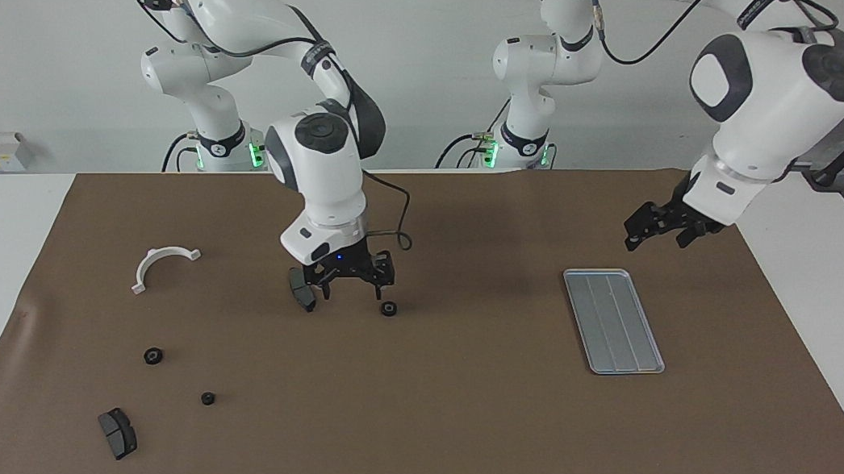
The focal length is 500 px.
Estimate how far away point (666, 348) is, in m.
0.967
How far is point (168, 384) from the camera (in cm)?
90.5
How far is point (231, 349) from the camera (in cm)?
95.0
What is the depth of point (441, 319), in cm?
99.9
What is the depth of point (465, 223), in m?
1.149
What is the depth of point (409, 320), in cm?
99.4
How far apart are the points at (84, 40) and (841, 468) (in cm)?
216.7
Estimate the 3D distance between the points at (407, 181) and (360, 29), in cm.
67.6
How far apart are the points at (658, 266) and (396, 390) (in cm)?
64.8
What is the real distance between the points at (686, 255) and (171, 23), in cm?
119.7
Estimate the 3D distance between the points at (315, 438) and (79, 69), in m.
1.547
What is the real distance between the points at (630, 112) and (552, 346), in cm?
136.8
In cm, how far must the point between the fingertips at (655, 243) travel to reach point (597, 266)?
27.4
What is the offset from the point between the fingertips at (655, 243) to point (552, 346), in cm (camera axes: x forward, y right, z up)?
16.1, -11.1, -19.2
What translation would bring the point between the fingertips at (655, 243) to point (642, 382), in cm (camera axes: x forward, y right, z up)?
12.2, 4.4, -25.4
